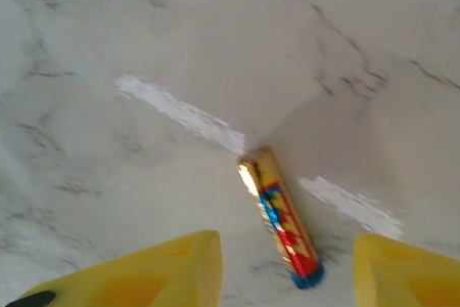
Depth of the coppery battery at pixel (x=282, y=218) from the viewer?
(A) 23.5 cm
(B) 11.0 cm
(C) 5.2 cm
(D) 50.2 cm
(B) 11.0 cm

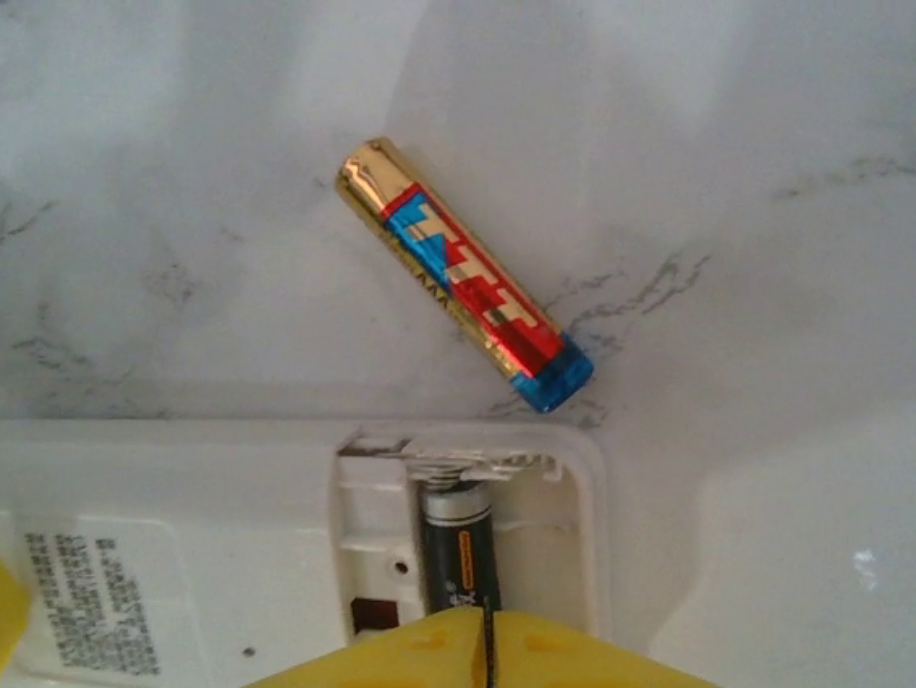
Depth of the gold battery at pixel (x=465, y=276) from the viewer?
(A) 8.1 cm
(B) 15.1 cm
(A) 8.1 cm

